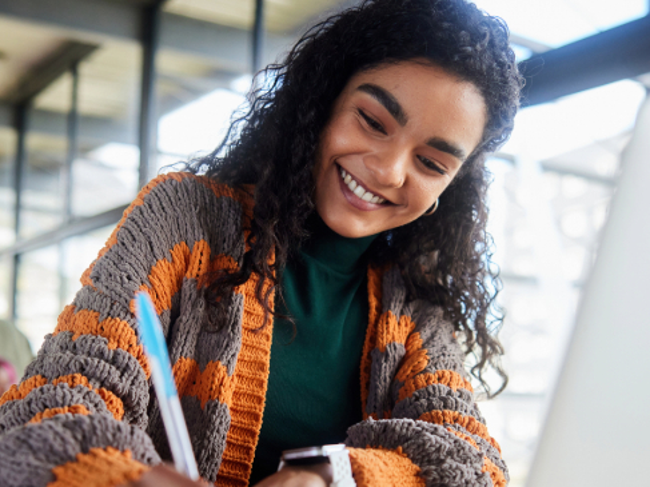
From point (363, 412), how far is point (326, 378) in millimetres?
67

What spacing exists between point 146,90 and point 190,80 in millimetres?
314

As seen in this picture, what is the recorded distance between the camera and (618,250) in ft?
1.26

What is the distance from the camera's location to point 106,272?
719 millimetres

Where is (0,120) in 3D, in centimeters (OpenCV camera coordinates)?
(-285, -108, 640)

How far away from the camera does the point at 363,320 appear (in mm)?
966

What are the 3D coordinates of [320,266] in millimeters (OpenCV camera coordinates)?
(-5, 30, 951)

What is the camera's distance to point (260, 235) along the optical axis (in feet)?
2.85

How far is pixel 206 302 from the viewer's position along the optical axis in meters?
0.82

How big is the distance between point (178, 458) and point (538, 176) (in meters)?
2.61

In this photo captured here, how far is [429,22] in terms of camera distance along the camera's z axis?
869 mm

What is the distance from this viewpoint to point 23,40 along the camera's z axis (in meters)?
5.00

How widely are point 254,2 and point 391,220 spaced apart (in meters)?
2.85

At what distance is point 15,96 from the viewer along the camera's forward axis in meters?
6.24

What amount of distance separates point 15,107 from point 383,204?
626 cm

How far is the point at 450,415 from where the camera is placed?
83 cm

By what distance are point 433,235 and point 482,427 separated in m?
0.32

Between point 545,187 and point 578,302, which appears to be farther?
point 545,187

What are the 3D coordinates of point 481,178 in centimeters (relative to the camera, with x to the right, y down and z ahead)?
(24, -10, 108)

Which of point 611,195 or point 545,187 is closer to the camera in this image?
point 611,195

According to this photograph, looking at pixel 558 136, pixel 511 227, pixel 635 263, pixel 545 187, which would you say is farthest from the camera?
pixel 511 227

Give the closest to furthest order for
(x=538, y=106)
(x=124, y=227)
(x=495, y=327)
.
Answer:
(x=124, y=227)
(x=495, y=327)
(x=538, y=106)
